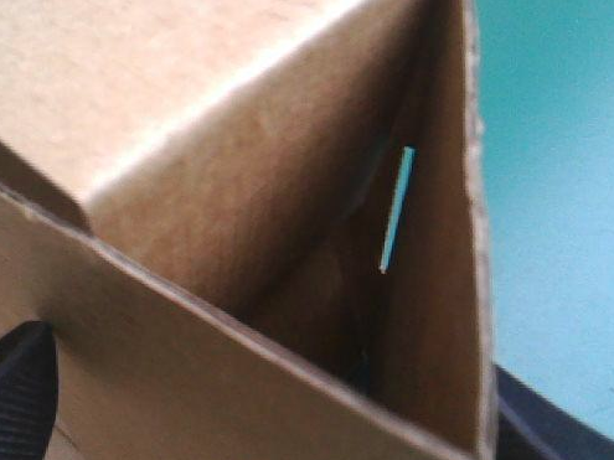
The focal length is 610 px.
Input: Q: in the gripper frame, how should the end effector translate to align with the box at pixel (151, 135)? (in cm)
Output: left: 1.3 cm, then up: 5.1 cm
